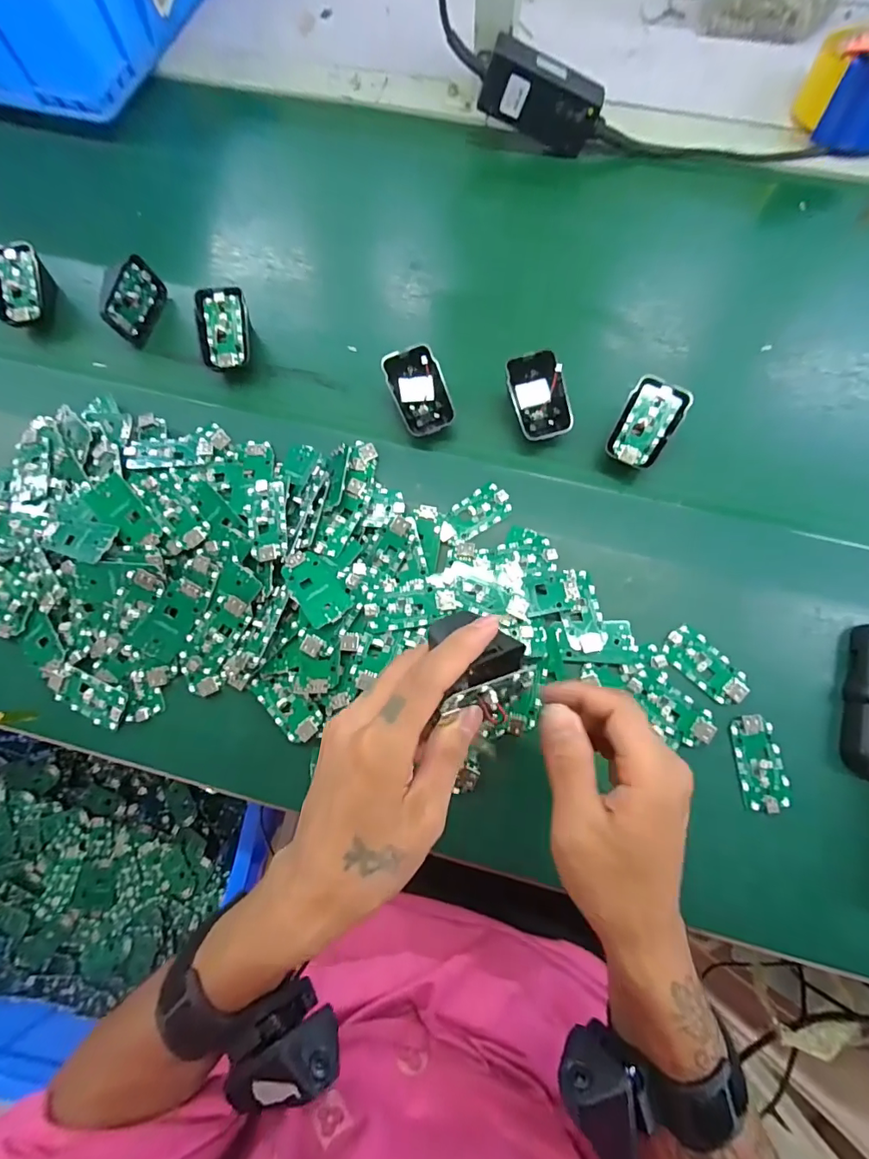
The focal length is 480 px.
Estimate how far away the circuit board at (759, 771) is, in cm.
34.3
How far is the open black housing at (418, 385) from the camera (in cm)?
40.6
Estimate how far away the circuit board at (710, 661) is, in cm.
35.8
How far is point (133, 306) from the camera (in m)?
0.437
